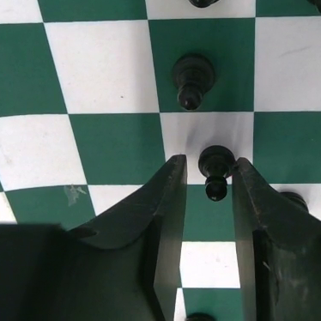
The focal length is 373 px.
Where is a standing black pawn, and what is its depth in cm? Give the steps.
Location: (215, 167)
Endpoints: (207, 195), (221, 146)
Size in pixels = sqrt((221 - 207)^2 + (195 - 146)^2) = 51 px
True size: about 2.1 cm
Depth = focal length * true size / size in pixels = 373 * 2.1 / 51 = 15.4 cm
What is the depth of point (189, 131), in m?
0.151
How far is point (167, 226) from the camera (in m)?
0.094
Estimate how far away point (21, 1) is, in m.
0.125
